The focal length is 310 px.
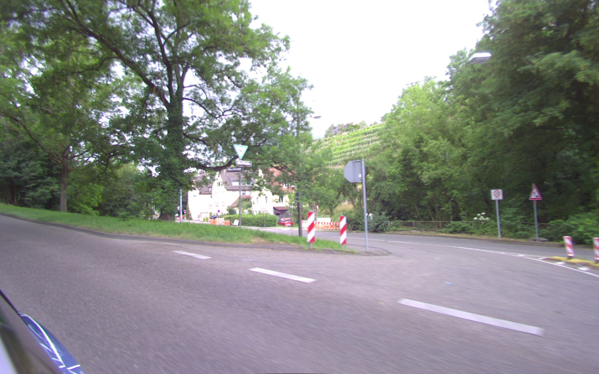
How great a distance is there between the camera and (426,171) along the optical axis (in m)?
24.9

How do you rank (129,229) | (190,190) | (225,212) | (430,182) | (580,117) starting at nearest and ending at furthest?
(129,229) → (580,117) → (190,190) → (430,182) → (225,212)

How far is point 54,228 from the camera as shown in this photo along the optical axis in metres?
13.2

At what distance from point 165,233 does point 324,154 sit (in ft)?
26.9

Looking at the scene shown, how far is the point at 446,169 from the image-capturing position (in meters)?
23.1

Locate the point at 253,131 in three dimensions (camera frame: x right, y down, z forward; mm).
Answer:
(-2093, -2676, 15690)

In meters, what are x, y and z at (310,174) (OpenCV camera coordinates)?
(0.75, -0.55, 15.18)

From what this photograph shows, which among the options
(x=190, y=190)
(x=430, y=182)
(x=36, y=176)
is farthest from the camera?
(x=36, y=176)

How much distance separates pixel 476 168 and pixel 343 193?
1332 cm

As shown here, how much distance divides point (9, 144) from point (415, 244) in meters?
38.3

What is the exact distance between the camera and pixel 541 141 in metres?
18.4

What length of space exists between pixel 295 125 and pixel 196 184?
24.0ft

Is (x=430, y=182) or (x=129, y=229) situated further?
(x=430, y=182)

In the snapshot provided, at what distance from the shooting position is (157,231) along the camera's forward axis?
34.8 ft

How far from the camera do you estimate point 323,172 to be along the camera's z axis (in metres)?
15.5

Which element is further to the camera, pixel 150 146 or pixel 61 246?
pixel 150 146

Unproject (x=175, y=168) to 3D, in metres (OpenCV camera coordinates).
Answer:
(-5.64, -0.81, 14.75)

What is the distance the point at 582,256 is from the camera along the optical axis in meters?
10.8

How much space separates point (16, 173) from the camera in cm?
3039

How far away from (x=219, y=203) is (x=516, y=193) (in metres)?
68.1

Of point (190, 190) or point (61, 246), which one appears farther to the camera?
point (190, 190)

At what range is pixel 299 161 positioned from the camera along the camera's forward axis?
50.3 ft

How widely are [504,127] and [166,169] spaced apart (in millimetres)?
16005
